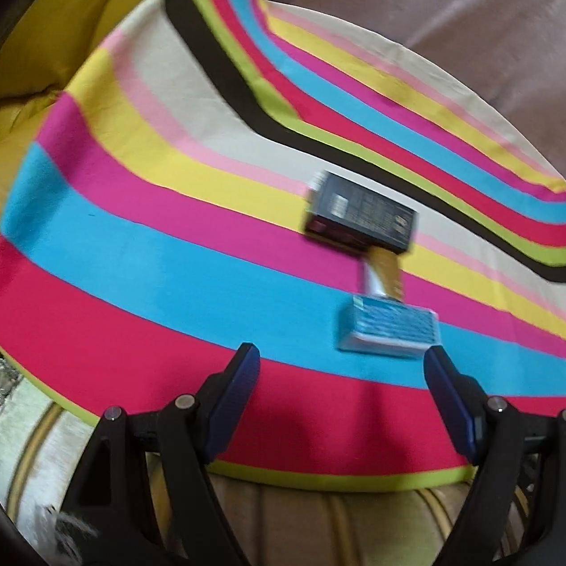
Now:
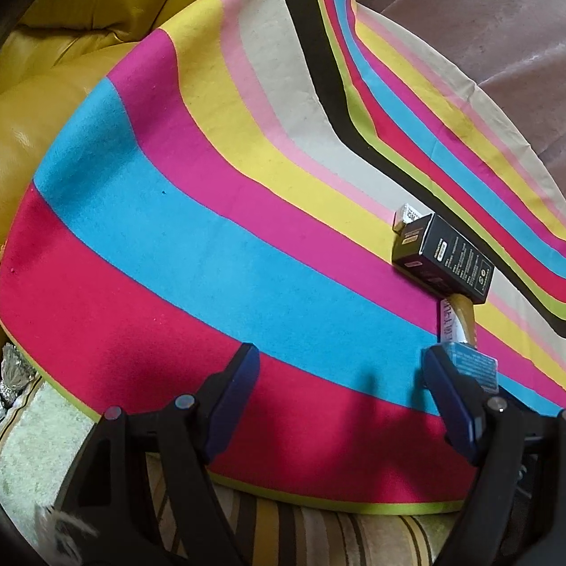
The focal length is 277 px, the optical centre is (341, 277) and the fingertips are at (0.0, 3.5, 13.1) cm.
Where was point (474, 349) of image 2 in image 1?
[395, 301]
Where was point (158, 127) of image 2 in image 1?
[81, 165]
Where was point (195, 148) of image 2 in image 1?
[113, 173]
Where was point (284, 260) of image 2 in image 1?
[188, 248]
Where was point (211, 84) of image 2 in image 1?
[118, 117]
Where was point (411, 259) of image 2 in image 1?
[312, 223]
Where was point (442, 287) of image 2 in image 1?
[357, 244]
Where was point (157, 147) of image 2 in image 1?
[82, 180]
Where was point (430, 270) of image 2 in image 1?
[336, 229]
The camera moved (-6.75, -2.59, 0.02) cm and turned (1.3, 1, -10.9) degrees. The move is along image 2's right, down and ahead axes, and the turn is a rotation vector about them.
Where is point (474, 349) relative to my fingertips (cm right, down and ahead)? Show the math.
Same point in image 1: (395, 301)
Lens distortion: too large to triangulate
Depth by eye: about 18.2 cm
Right of the camera: about 9.8 cm
Down from the camera: about 5.3 cm
From the fingertips = (right, down, depth) - fingertips = (9.8, 5.3, 18.2) - (0.0, 3.5, 13.1) = (9.8, 1.8, 5.1) cm
If I closed now, would that point be between the fingertips? no
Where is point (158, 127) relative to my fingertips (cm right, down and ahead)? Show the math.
Same point in image 1: (81, 165)
Lens distortion: too large to triangulate
Depth by eye: about 12.2 cm
Right of the camera: about -11.2 cm
Down from the camera: about -9.1 cm
From the fingertips = (right, down, depth) - fingertips = (-11.2, -9.1, 12.2) - (0.0, 3.5, 13.1) = (-11.2, -12.6, -0.9) cm
If I closed now, would that point be between the fingertips? no
